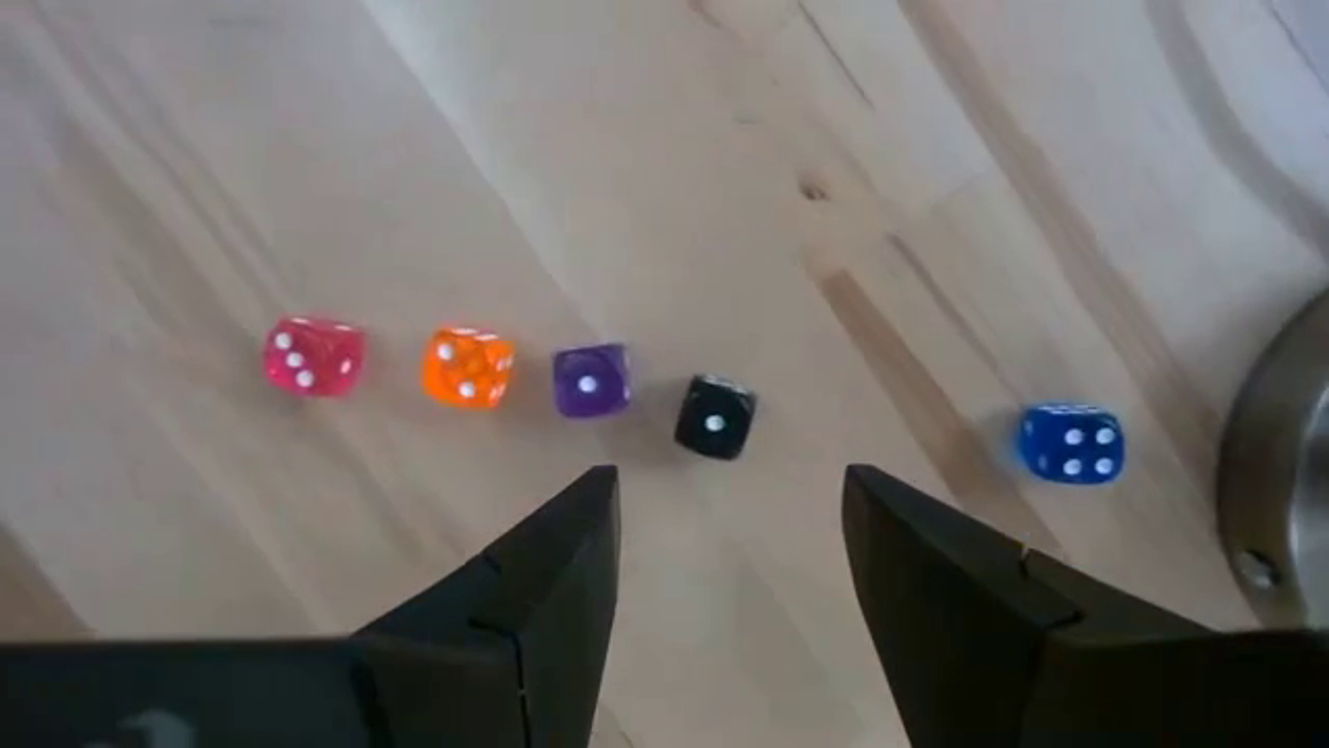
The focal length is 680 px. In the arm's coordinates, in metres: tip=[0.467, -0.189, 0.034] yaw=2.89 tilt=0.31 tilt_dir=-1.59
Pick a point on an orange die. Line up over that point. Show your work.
Orange die: pixel (468, 368)
Where the gripper would land: (742, 460)
Gap right in the image ≈ -0.054 m
Gap up in the image ≈ 0.018 m
Image right, in the arm's axes = (cos(yaw), sin(yaw)) = (cos(2.89), sin(2.89)) = (-0.969, 0.249)
Image up, in the arm's axes = (-sin(yaw), cos(yaw)) = (-0.249, -0.969)
Move = gap right * image right + gap up * image up = -0.054 * (-0.969, 0.249) + 0.018 * (-0.249, -0.969) = (0.048, -0.031) m
New position = tip + move = (0.467, -0.189) + (0.048, -0.031) = (0.515, -0.220) m
Distance to move = sqrt(0.048^2 + (-0.031)^2) = 0.057 m
Lined up already (within 0.02 m)? 0.057 >= 0.02, so no
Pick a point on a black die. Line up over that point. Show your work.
Black die: pixel (715, 416)
Where the gripper would land: (742, 460)
Gap right in the image ≈ -0.005 m
Gap up in the image ≈ 0.009 m
Image right, in the arm's axes = (cos(yaw), sin(yaw)) = (cos(2.89), sin(2.89)) = (-0.969, 0.249)
Image up, in the arm's axes = (-sin(yaw), cos(yaw)) = (-0.249, -0.969)
Move = gap right * image right + gap up * image up = -0.005 * (-0.969, 0.249) + 0.009 * (-0.249, -0.969) = (0.003, -0.010) m
New position = tip + move = (0.467, -0.189) + (0.003, -0.010) = (0.470, -0.199) m
Distance to move = sqrt(0.003^2 + (-0.010)^2) = 0.010 m
Lined up already (within 0.02 m)? 0.010 < 0.02, so yes
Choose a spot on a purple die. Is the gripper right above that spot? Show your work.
Purple die: pixel (588, 383)
Where the gripper would land: (742, 460)
Gap right in the image ≈ -0.031 m
Gap up in the image ≈ 0.015 m
Image right, in the arm's axes = (cos(yaw), sin(yaw)) = (cos(2.89), sin(2.89)) = (-0.969, 0.249)
Image up, in the arm's axes = (-sin(yaw), cos(yaw)) = (-0.249, -0.969)
Move = gap right * image right + gap up * image up = -0.031 * (-0.969, 0.249) + 0.015 * (-0.249, -0.969) = (0.026, -0.022) m
New position = tip + move = (0.467, -0.189) + (0.026, -0.022) = (0.493, -0.211) m
Distance to move = sqrt(0.026^2 + (-0.022)^2) = 0.034 m
Lined up (within 0.02 m)? 0.034 >= 0.02, so no
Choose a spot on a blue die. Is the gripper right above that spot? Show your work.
Blue die: pixel (1070, 445)
Where the gripper would land: (742, 460)
Gap right in the image ≈ 0.063 m
Gap up in the image ≈ 0.004 m
Image right, in the arm's axes = (cos(yaw), sin(yaw)) = (cos(2.89), sin(2.89)) = (-0.969, 0.249)
Image up, in the arm's axes = (-sin(yaw), cos(yaw)) = (-0.249, -0.969)
Move = gap right * image right + gap up * image up = 0.063 * (-0.969, 0.249) + 0.004 * (-0.249, -0.969) = (-0.062, 0.012) m
New position = tip + move = (0.467, -0.189) + (-0.062, 0.012) = (0.405, -0.177) m
Distance to move = sqrt((-0.062)^2 + 0.012^2) = 0.063 m
Lined up (within 0.02 m)? 0.063 >= 0.02, so no
